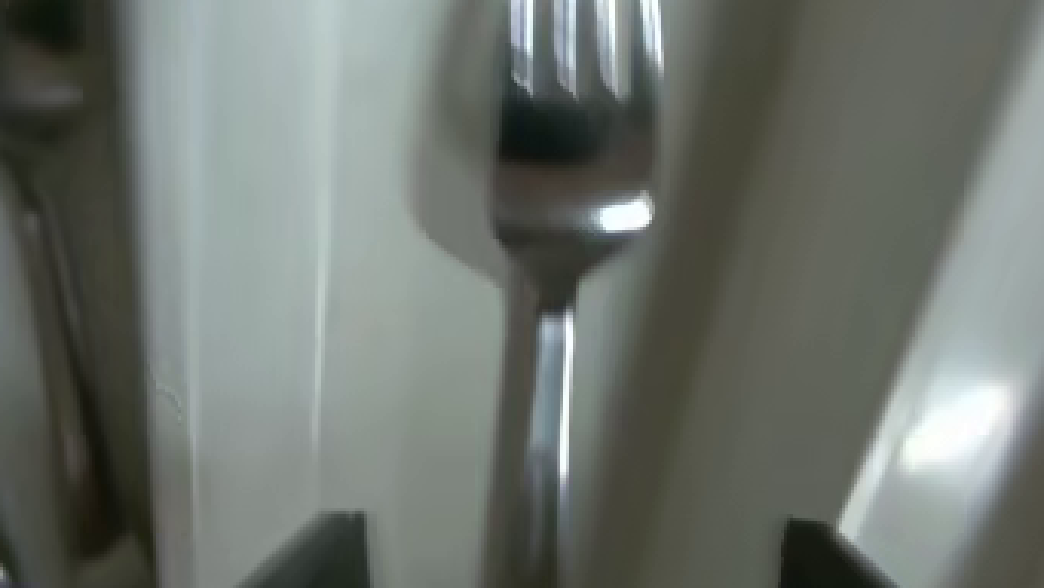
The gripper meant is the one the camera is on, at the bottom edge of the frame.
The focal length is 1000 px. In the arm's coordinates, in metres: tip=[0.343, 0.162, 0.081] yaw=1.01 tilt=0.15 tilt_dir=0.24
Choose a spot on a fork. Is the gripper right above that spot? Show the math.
Fork: pixel (583, 38)
Where the gripper would land: (512, 163)
Gap right in the image ≈ 0.012 m
Gap up in the image ≈ 0.020 m
Image right, in the arm's axes = (cos(yaw), sin(yaw)) = (cos(1.01), sin(1.01)) = (0.532, 0.847)
Image up, in the arm's axes = (-sin(yaw), cos(yaw)) = (-0.847, 0.532)
Move = gap right * image right + gap up * image up = 0.012 * (0.532, 0.847) + 0.020 * (-0.847, 0.532) = (-0.011, 0.021) m
Goal = tip + move = (0.343, 0.162) + (-0.011, 0.021) = (0.332, 0.183) m
Distance to move = sqrt((-0.011)^2 + 0.021^2) = 0.024 m
Lined up (within 0.02 m)? 0.024 >= 0.02, so no
